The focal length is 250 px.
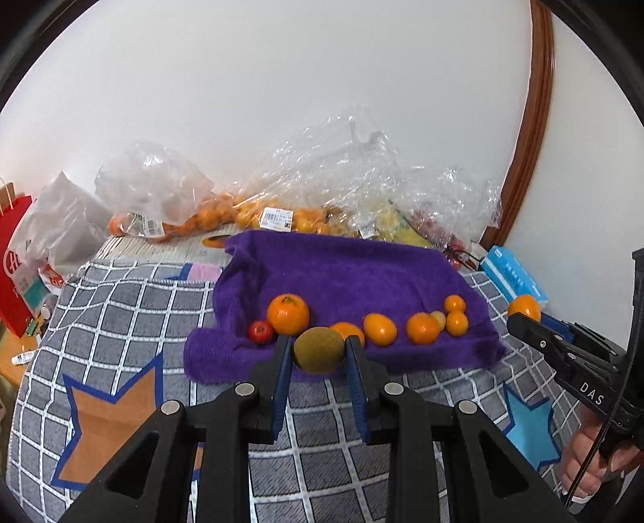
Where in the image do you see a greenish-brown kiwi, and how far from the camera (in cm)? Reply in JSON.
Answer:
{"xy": [318, 349], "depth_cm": 11.0}

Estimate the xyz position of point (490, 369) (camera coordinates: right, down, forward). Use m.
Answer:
(0.227, 0.117, 0.252)

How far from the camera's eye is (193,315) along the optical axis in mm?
248

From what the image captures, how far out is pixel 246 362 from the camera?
0.616ft

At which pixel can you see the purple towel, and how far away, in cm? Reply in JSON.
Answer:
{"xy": [342, 265], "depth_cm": 37.1}

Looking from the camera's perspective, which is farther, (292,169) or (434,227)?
(434,227)

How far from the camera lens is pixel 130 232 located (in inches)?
11.95

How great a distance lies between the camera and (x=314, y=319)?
27.7cm

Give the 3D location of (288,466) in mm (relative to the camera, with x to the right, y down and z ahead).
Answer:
(-22, 144, 150)

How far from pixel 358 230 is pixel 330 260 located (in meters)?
0.089

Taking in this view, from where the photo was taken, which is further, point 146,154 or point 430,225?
point 430,225

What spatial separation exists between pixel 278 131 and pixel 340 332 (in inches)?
14.62

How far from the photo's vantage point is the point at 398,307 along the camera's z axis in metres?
0.320

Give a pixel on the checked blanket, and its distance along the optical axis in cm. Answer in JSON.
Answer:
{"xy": [133, 305], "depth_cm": 23.1}

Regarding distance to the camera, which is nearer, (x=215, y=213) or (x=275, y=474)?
(x=275, y=474)

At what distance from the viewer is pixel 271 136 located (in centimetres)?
39.6

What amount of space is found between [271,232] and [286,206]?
85 mm

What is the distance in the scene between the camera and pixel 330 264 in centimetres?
36.8

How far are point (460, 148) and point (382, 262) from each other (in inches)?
15.11

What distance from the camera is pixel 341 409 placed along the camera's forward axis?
0.660ft
